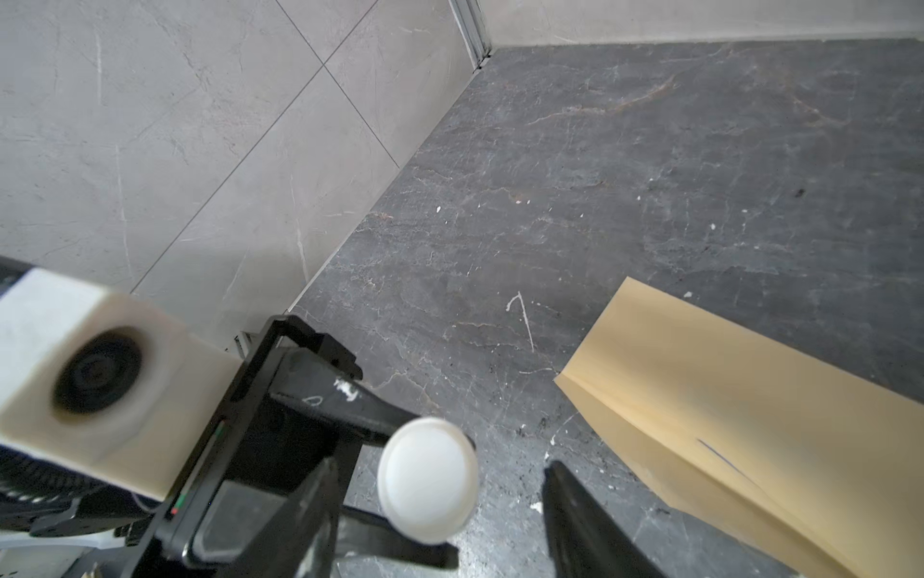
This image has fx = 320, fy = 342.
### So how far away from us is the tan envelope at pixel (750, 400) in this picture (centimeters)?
approx. 23.8 centimeters

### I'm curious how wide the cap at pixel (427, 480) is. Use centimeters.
approx. 2.3 centimeters

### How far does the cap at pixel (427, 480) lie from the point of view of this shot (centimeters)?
approx. 7.3 centimeters

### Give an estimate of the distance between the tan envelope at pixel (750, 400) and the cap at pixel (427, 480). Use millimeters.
approx. 285 millimeters

